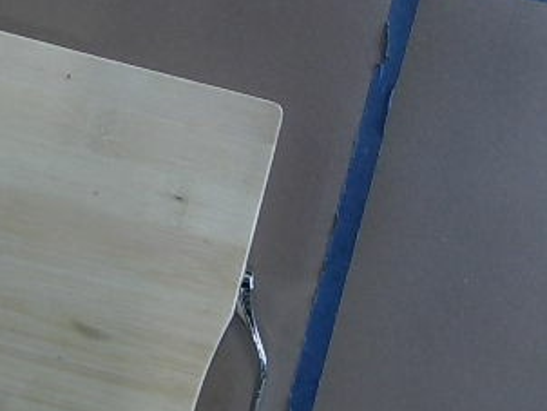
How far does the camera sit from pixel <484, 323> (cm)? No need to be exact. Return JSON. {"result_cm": 34}
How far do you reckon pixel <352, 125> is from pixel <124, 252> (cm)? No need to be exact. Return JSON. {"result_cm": 10}
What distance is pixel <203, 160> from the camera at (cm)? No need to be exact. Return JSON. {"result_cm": 31}
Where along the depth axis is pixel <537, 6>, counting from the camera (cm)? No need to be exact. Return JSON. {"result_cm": 33}
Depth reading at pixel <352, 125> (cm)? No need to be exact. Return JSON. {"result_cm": 33}
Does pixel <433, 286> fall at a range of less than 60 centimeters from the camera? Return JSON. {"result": true}
